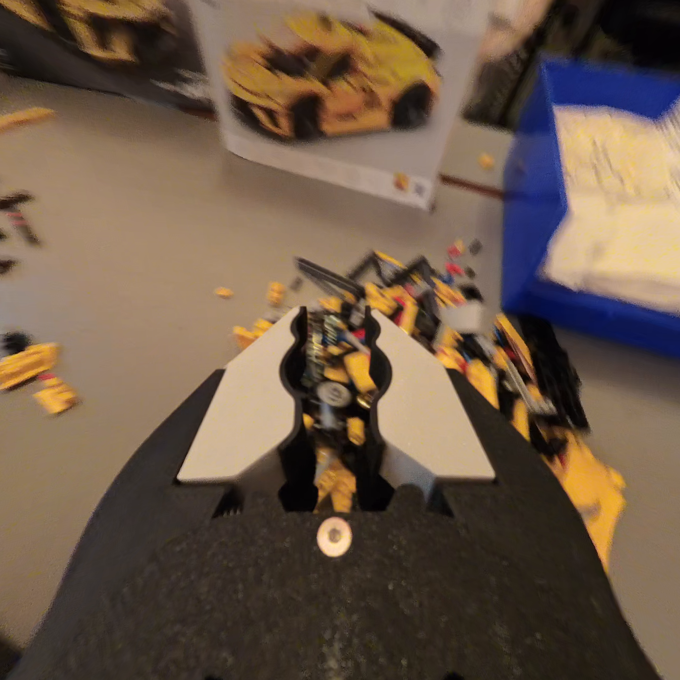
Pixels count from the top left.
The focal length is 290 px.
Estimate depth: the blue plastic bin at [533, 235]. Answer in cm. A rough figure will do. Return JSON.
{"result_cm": 22}
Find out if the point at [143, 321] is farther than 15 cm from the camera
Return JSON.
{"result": true}
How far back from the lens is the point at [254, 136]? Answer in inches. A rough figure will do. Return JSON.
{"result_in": 13}
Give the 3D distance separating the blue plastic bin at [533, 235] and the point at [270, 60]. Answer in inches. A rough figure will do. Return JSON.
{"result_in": 12}
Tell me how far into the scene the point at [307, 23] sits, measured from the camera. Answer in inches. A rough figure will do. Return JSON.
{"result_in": 10}
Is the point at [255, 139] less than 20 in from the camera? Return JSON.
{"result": true}
